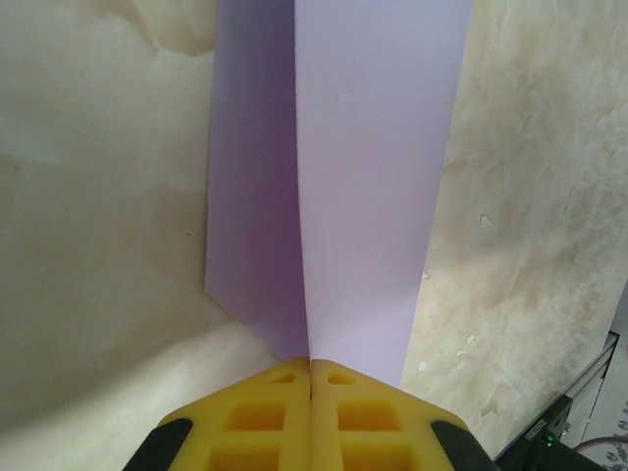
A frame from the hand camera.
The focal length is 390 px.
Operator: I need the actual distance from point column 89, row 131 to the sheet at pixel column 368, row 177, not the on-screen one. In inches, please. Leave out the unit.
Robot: 3.2
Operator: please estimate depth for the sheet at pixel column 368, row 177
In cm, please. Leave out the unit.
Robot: 12.7
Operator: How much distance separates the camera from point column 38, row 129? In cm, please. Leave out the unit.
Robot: 6.9
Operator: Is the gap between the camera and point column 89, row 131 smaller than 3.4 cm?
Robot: No
